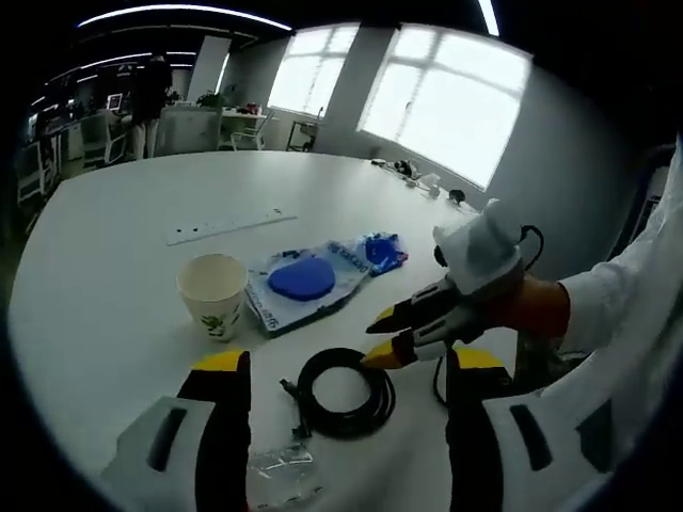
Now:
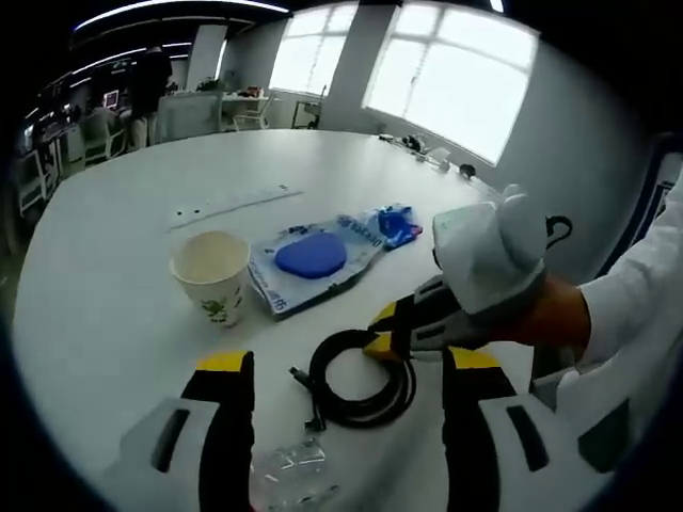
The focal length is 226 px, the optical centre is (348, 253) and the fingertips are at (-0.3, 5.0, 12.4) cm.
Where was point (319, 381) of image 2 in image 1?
[306, 393]
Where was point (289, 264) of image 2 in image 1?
[282, 286]
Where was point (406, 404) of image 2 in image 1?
[385, 418]
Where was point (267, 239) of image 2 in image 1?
[261, 262]
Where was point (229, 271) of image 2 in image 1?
[229, 291]
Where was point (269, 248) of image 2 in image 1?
[263, 270]
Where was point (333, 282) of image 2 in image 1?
[322, 304]
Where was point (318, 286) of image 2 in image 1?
[308, 308]
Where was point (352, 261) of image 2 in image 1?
[340, 286]
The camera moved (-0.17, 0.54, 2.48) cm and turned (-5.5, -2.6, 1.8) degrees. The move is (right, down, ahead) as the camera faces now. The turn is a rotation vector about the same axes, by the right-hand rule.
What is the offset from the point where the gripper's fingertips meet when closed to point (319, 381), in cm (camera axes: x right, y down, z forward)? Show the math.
Same point in image 1: (306, 393)
Lens distortion: too large to triangulate
Depth by eye ≈ 17.7 cm
Right of the camera ≈ -2.6 cm
Down from the camera ≈ 11.4 cm
From the fingertips = (right, down, depth) - fingertips = (-2.6, 11.4, 17.7) - (-0.3, 5.0, 12.4) = (-2.3, 6.4, 5.3) cm
Between the fingers? no
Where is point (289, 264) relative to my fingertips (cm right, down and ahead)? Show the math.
Same point in image 1: (282, 286)
Lens distortion: small
With the camera's turn undone = (282, 286) rotated by (5.5, 2.6, -1.8) degrees = (294, 266)
Disparity in x = 294 - 289 = 5 px, too small to triangulate
Depth by eye ≈ 28.1 cm
Right of the camera ≈ -7.5 cm
Down from the camera ≈ 1.3 cm
From the fingertips = (right, down, depth) - fingertips = (-7.5, 1.3, 28.1) - (-0.3, 5.0, 12.4) = (-7.2, -3.7, 15.7) cm
Between the fingers? no
